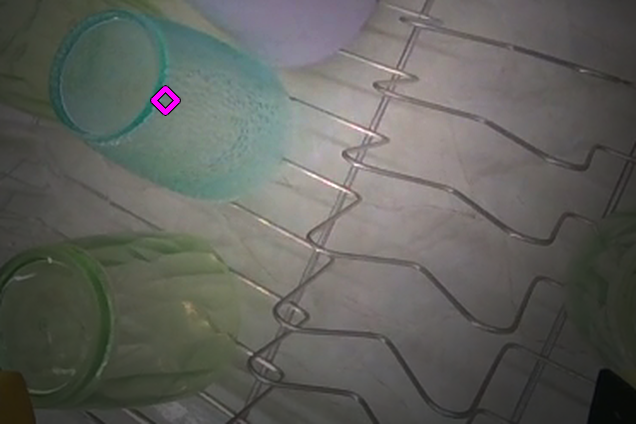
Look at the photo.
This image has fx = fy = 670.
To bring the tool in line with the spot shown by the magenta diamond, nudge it left.
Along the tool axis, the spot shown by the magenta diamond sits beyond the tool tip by 16.4 centimetres.
